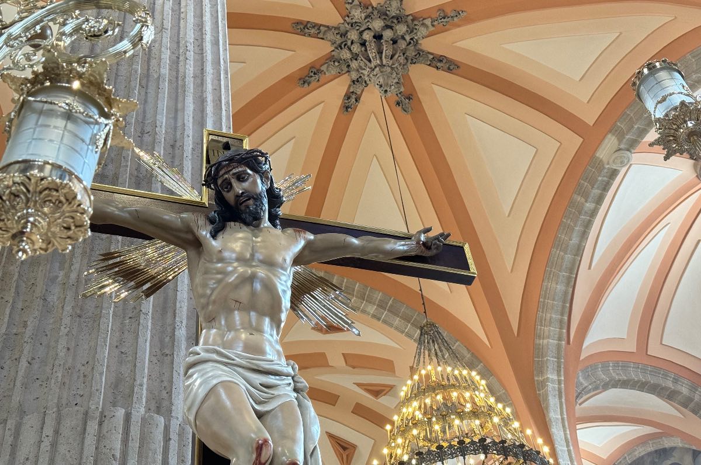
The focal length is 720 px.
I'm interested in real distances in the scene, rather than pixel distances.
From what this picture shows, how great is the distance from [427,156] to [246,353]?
7478 millimetres

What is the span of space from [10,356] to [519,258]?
7675 millimetres

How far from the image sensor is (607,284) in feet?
30.3

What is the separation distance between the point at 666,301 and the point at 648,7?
4463 mm

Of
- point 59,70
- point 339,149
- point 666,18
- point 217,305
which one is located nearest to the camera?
point 59,70

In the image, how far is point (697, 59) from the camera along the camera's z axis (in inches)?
293

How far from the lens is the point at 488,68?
326 inches

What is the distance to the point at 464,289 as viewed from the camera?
29.5 ft

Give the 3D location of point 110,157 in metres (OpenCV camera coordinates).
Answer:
(-0.81, -0.25, 2.44)

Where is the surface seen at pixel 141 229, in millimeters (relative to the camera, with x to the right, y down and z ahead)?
(-535, -7, 1855)

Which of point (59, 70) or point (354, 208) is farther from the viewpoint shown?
point (354, 208)

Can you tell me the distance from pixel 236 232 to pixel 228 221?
71mm

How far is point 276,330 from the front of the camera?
1695 millimetres

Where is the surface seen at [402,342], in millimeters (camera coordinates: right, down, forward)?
(698, 1462, 9664)

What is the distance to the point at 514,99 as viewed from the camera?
27.7 ft

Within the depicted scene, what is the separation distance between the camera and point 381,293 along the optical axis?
30.0 feet

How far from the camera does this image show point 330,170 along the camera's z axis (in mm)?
8953

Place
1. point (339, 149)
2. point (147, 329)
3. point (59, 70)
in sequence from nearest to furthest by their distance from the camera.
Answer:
1. point (59, 70)
2. point (147, 329)
3. point (339, 149)

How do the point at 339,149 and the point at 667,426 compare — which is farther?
the point at 667,426

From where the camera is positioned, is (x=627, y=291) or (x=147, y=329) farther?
(x=627, y=291)

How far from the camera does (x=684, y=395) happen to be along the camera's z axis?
1000 centimetres

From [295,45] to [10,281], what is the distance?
6484 millimetres

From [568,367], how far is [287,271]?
761 cm
